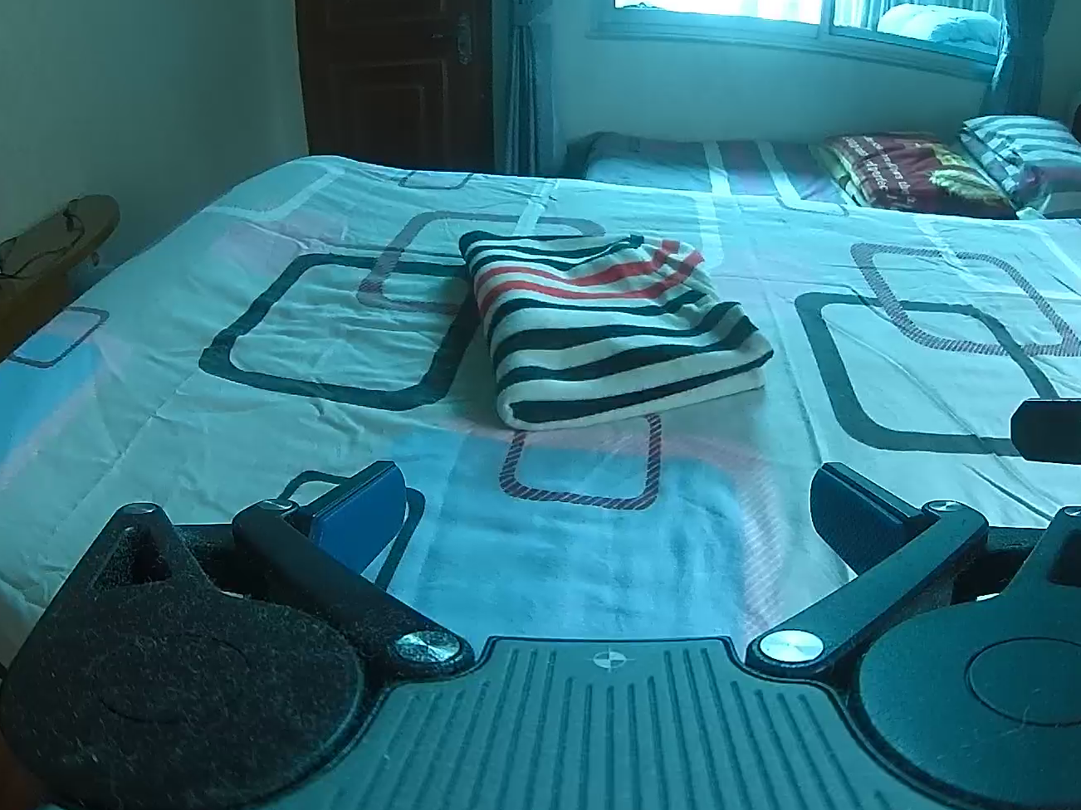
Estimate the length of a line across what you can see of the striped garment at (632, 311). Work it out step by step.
Physical size ~ 21.2 cm
Edges: (482, 336), (718, 298)
Size in the image = sqrt((718 - 482)**2 + (336 - 298)**2) = 239 px
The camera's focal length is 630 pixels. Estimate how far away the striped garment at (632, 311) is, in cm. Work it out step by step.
Depth = focal length * physical size / size in the image = 630 * 21.2 / 239 = 55.9 cm
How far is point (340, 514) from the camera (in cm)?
10.5
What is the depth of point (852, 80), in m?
2.085
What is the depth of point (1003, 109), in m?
2.008
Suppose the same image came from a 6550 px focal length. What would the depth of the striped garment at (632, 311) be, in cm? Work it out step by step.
Depth = focal length * physical size / size in the image = 6550 * 21.2 / 239 = 581.0 cm
